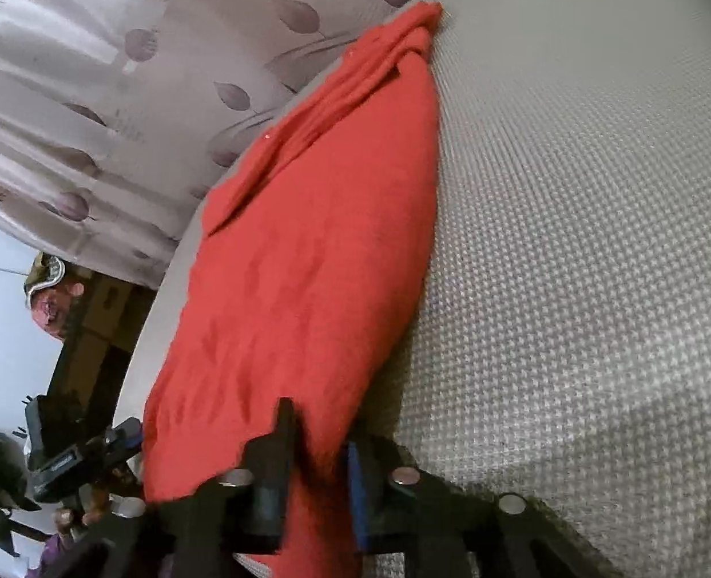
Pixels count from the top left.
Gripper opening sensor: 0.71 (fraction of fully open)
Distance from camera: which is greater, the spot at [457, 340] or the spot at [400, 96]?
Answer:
the spot at [400, 96]
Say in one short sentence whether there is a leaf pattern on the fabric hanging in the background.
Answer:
Yes, the hanging fabric has a leaf pattern.
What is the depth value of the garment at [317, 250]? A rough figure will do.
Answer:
roughly 206 millimeters
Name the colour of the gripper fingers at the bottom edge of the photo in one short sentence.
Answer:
The gripper fingers are black.
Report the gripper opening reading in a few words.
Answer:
0.71 of fully open
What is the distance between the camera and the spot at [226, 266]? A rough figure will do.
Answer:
roughly 329 millimeters
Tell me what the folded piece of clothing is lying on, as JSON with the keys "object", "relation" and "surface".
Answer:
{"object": "folded piece of clothing", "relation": "on", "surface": "textured surface"}
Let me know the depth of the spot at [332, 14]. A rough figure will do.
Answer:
roughly 428 millimeters
